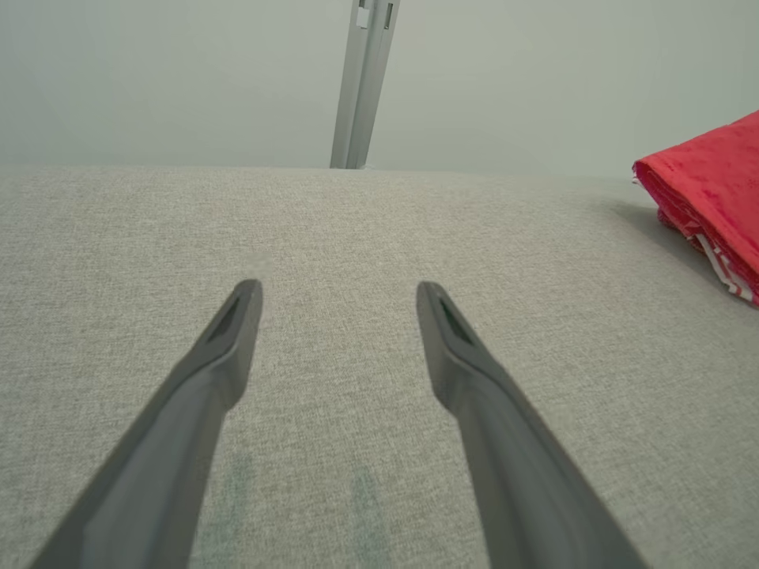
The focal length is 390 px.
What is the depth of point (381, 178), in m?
0.39
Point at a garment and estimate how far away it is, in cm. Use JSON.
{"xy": [742, 190], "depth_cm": 31.3}
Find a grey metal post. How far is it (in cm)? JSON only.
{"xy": [362, 79], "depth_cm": 63.5}
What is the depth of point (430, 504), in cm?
14.5
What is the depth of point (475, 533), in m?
0.14
